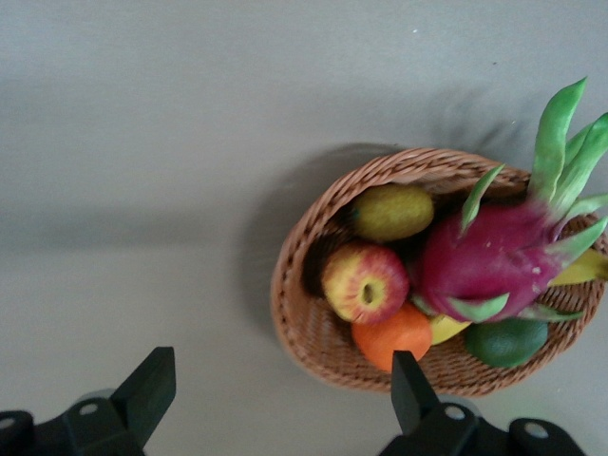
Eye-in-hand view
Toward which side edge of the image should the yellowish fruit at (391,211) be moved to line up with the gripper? left
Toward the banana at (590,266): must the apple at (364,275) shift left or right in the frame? right
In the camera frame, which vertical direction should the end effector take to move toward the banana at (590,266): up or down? up
